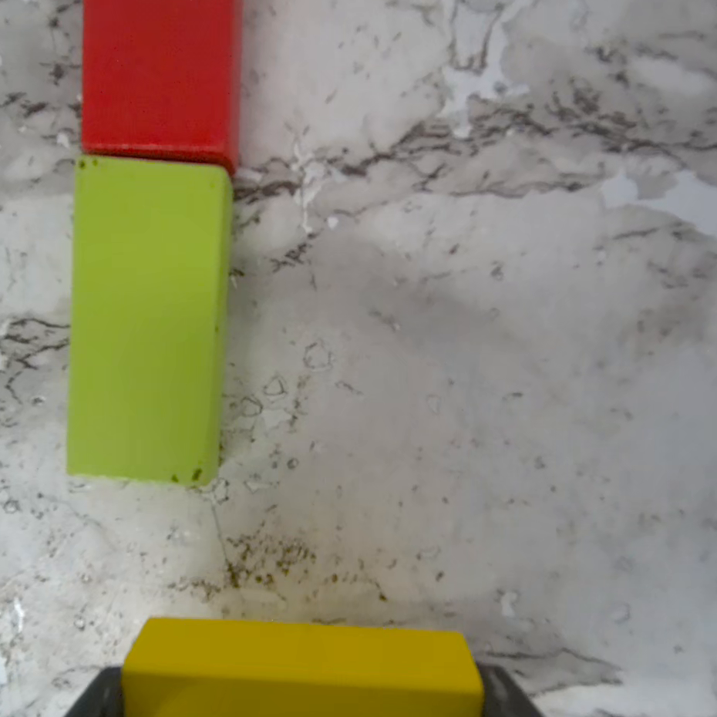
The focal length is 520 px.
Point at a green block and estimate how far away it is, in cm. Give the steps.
Location: (153, 211)
Opposite edges: (72, 316), (223, 324)
Size in pixels = √((223 − 72)² + (324 − 316)²) = 151 px
True size ≈ 3.1 cm
Distance = focal length × true size ÷ size in pixels = 520 × 3.1 ÷ 151 = 10.7 cm
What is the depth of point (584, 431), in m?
0.119
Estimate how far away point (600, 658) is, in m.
0.124
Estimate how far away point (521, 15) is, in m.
0.112
